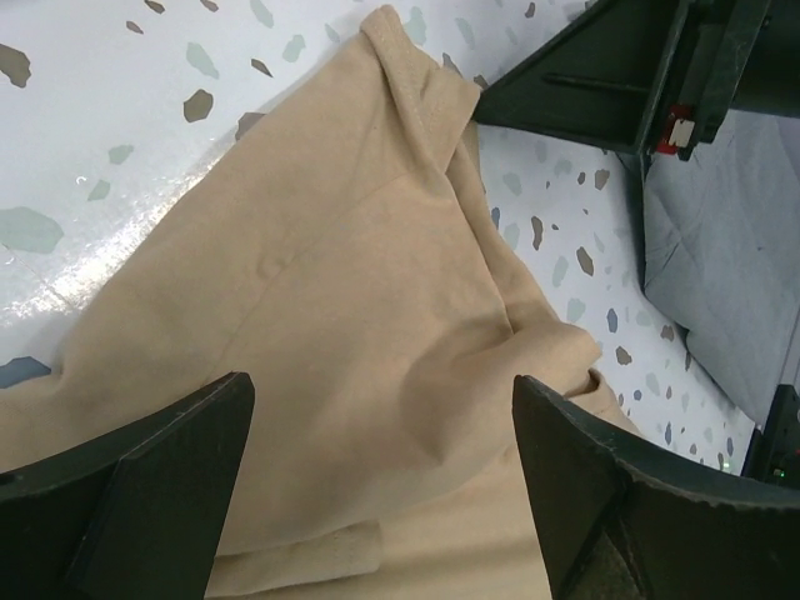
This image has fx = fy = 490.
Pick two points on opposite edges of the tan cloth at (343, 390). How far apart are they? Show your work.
Real size: about 13.6 cm
Edges: (173, 209), (441, 494)
Apparent size = sqrt((441 - 173)^2 + (494 - 209)^2) = 391 px
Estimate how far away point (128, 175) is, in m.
0.16
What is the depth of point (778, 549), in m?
0.05
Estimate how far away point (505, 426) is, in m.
0.19
